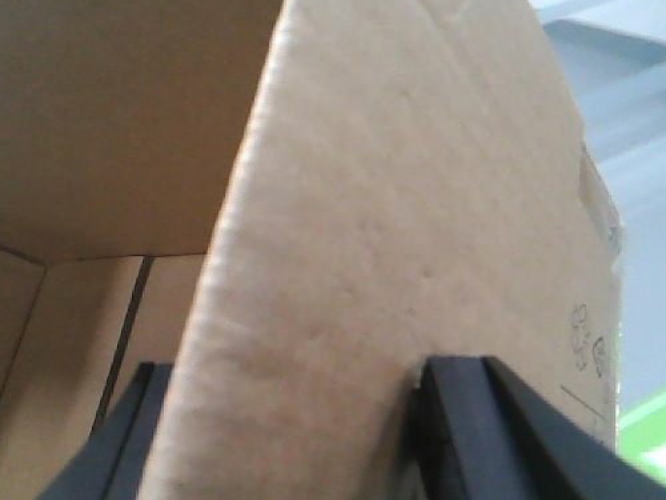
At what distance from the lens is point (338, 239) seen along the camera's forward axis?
0.303 ft

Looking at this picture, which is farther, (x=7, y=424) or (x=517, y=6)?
(x=7, y=424)

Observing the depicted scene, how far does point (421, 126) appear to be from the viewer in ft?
0.371

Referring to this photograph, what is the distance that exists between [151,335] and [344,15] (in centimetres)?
33.6

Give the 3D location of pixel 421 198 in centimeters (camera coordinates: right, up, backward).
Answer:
(1.5, 0.9, -11.2)

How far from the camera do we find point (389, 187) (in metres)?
0.103

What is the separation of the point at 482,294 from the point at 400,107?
0.044 meters

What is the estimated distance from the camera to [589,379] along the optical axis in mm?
204

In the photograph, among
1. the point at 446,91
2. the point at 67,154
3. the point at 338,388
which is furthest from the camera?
the point at 67,154

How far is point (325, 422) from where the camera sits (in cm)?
8.9

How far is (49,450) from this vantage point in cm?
39.6

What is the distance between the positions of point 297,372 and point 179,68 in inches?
5.80

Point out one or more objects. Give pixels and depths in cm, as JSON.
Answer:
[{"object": "box", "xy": [414, 124], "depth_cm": 11.1}]

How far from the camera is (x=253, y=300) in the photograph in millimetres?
78

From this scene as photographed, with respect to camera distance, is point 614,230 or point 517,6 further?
point 614,230

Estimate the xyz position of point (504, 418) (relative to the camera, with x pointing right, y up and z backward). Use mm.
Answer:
(23, -23, -92)

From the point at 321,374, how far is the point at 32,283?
16.30 inches

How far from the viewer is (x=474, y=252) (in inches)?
5.09
